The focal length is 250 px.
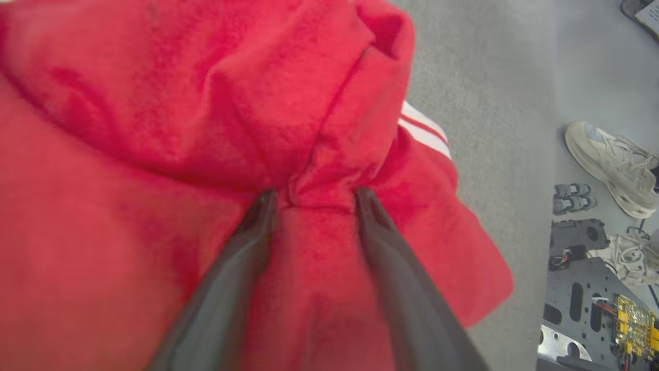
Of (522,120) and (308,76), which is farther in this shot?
(522,120)

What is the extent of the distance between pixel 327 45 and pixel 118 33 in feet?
0.218

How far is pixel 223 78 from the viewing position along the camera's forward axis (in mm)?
77

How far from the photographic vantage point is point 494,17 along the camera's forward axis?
0.207 metres

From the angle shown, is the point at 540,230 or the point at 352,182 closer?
the point at 352,182

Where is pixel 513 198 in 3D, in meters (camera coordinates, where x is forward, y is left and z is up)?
(0.157, -0.117, -0.013)

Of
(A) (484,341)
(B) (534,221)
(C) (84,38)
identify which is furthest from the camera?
(B) (534,221)

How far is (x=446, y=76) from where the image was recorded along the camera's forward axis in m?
0.166

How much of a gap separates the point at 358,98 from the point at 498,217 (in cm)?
12.1

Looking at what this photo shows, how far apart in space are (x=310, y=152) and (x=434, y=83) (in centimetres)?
11.4

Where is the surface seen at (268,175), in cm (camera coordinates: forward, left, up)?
(9.6, 2.3, 0.1)

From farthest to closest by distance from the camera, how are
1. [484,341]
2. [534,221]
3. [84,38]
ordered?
[534,221], [484,341], [84,38]

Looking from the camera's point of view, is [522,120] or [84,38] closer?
[84,38]

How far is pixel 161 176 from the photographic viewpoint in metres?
0.085

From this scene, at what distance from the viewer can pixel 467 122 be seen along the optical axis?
160 millimetres

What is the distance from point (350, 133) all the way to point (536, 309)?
0.160 metres

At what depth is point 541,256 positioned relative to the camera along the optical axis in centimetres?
15.3

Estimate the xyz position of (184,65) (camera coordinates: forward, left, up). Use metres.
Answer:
(0.082, 0.049, 0.038)

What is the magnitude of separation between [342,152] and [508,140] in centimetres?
14.4

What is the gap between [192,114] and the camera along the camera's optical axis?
8.3cm

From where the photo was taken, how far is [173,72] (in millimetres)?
82

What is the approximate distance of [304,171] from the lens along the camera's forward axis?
0.095 metres

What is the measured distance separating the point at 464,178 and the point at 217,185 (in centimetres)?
13.3
